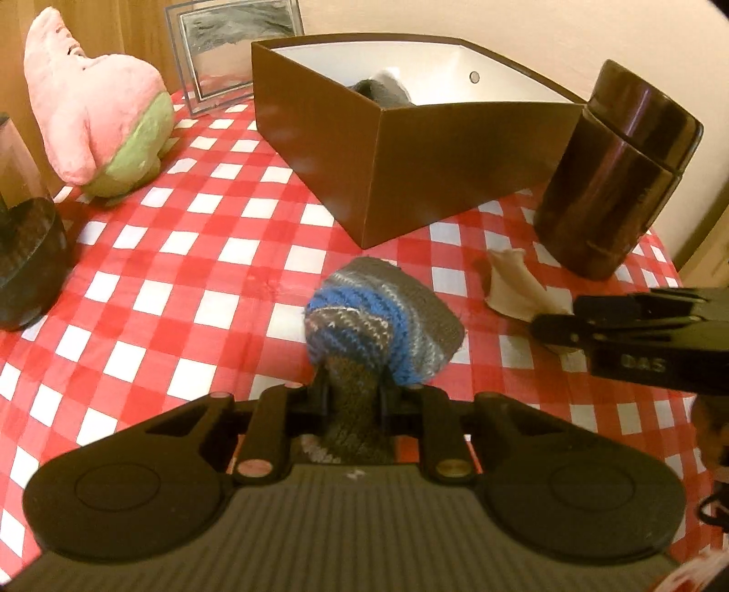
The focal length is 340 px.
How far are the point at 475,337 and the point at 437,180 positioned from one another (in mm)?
123

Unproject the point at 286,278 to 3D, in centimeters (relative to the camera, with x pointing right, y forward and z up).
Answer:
(-5.2, 24.5, 0.9)

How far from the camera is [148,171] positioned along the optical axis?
29.1cm

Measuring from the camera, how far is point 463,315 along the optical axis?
0.241m

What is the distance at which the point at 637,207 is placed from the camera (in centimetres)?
20.7

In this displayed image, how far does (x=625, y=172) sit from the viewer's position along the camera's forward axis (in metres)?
0.195

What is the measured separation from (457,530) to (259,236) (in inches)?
10.19

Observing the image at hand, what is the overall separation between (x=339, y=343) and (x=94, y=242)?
268mm

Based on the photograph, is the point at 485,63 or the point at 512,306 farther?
the point at 485,63

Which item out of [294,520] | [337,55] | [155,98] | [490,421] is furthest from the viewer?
[337,55]

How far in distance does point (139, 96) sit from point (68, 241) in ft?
0.509

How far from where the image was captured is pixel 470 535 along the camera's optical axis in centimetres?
4.1

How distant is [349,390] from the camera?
123mm

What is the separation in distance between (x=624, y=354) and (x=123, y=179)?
0.400m

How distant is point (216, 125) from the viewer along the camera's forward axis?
383 mm

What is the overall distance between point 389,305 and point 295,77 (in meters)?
0.213

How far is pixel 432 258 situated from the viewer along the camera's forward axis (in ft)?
0.891

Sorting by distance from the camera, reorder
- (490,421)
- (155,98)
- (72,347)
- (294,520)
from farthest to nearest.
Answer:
(155,98) > (72,347) > (490,421) > (294,520)

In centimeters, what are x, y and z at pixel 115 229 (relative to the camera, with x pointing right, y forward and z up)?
(-22.7, 25.7, 5.8)

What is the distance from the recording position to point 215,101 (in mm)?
400

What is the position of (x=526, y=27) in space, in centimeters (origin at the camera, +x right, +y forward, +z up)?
(27.9, 38.6, 43.7)

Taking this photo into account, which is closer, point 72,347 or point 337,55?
point 72,347

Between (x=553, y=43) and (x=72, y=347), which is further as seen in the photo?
(x=553, y=43)
